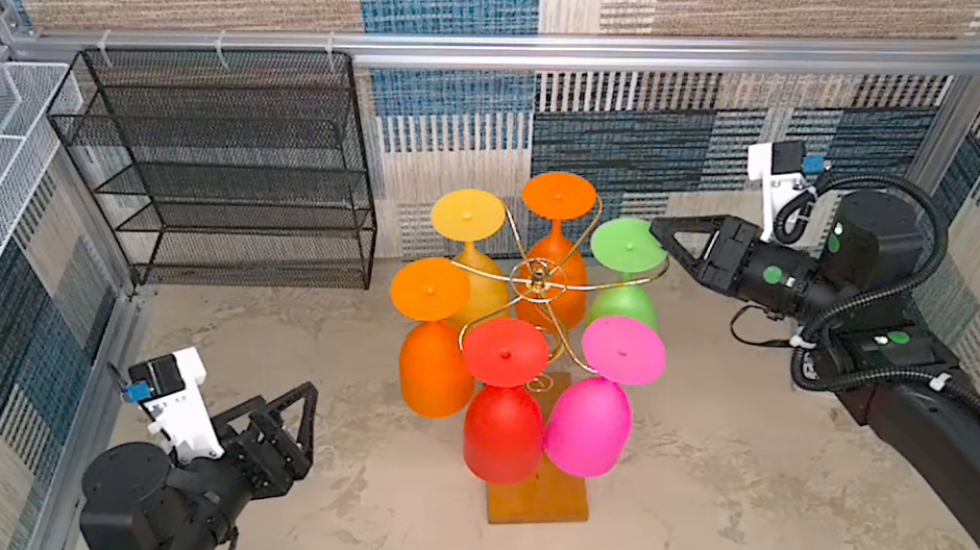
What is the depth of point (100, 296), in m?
1.21
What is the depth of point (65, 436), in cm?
109.5
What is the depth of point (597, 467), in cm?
79.9
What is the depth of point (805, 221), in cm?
70.4
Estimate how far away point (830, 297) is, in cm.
66.6
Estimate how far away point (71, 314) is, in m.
1.12
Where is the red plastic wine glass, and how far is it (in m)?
(504, 432), 0.758 m
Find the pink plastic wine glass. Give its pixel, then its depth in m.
(587, 438), 0.784 m
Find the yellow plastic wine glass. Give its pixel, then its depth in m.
(469, 216), 0.806 m
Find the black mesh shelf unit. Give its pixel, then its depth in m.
(205, 168), 1.126 m
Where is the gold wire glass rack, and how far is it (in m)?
(540, 498), 0.961 m
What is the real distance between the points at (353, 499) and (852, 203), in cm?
65.3
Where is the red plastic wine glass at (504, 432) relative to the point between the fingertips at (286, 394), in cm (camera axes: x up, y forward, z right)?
-3.9, 3.2, 20.1
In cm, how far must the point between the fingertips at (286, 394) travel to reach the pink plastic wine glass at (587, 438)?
29.4
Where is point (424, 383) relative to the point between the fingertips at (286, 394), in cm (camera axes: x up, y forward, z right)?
0.5, 7.8, 12.2
